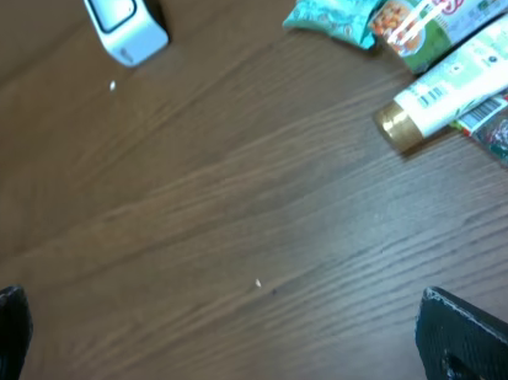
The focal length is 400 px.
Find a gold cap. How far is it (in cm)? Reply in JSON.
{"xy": [399, 128], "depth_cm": 38.4}
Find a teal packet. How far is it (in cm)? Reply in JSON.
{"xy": [338, 4], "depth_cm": 44.4}
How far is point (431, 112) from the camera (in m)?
0.368
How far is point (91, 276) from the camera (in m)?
0.582
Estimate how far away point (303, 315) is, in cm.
41.8
